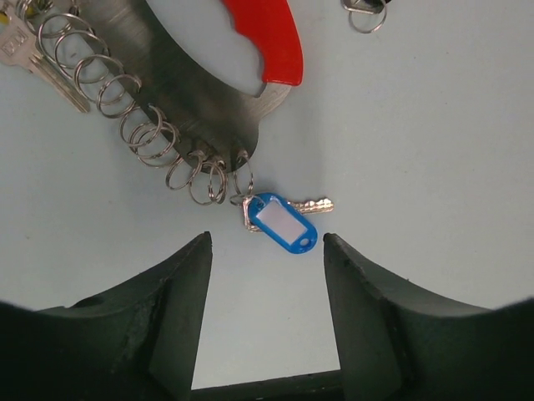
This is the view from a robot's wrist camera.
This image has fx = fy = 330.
From this view, does the blue tag appear narrower than 10 mm?

no

Using the blue tag as the anchor, which vertical direction in the image is the thin silver key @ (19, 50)? Answer up or down.

up

Could you check if the blue tag is to the left or right of the thin silver key in this image?

right

